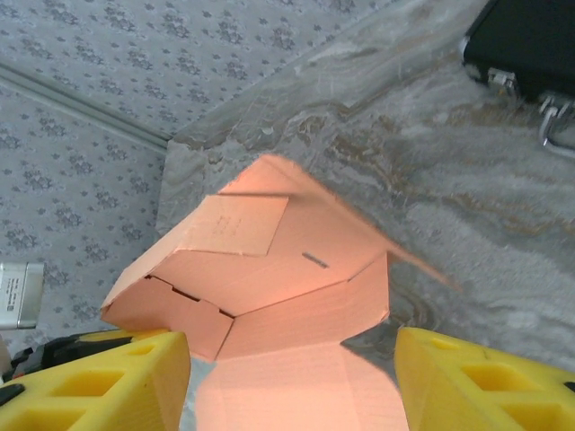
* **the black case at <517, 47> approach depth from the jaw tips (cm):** 26.1
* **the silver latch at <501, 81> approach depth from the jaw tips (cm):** 27.3
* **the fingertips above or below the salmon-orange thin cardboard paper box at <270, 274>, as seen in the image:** below
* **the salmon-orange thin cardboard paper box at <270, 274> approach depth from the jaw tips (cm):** 12.2
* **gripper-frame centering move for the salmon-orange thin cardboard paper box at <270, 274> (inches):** left: 0.5; down: 2.4
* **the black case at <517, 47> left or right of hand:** right
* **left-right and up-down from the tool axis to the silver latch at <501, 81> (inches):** right: 7.7; up: 1.9
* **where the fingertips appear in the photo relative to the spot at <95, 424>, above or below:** above
